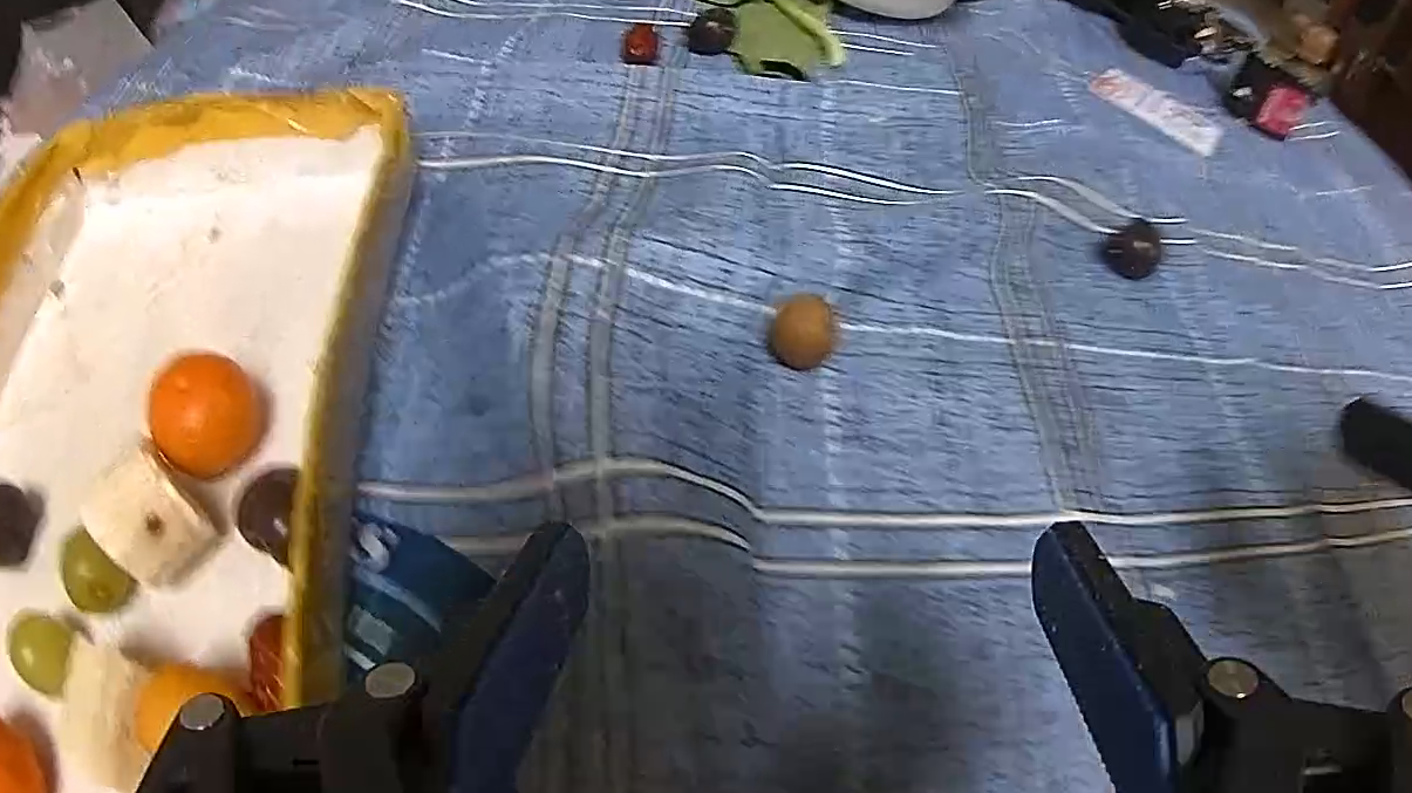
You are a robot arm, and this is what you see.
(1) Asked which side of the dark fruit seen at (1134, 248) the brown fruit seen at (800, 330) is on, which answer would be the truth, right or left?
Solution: left
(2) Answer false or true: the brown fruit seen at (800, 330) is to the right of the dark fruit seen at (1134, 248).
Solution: false
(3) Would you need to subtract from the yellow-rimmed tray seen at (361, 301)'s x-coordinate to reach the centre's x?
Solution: no
